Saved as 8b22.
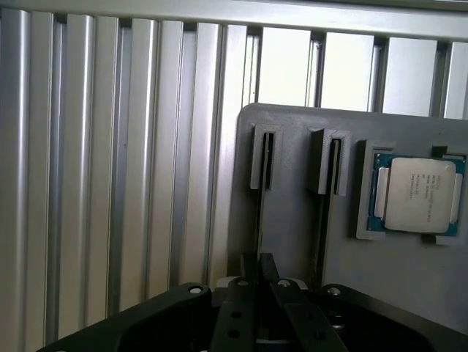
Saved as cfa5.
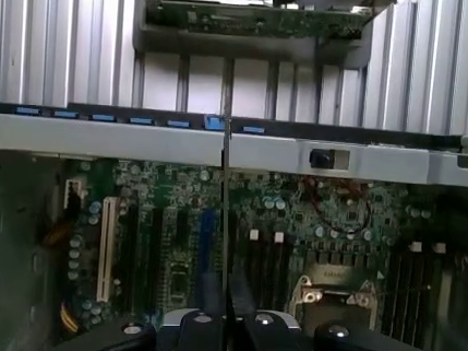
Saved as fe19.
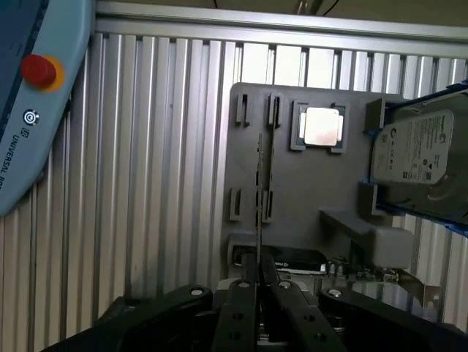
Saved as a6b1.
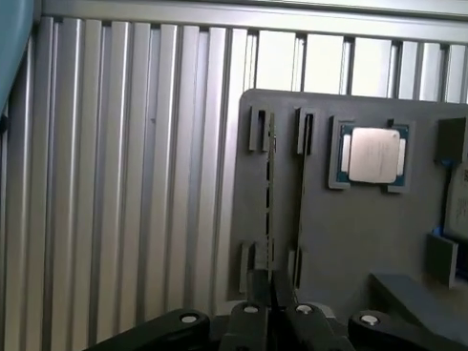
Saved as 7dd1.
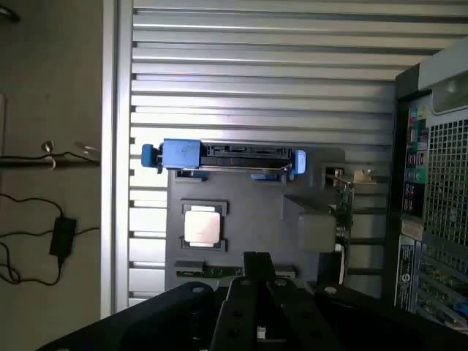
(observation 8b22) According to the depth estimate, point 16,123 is 18.0 cm from the camera.
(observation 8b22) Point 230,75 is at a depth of 17.9 cm.
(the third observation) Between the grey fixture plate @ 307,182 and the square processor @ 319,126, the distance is 6.7 cm.
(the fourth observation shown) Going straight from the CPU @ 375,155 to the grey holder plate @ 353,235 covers 6.8 cm.
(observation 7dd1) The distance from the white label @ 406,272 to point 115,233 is 36.7 cm.
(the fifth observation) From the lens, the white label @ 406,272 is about 34.2 cm away.
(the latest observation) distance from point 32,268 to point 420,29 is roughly 155.0 cm
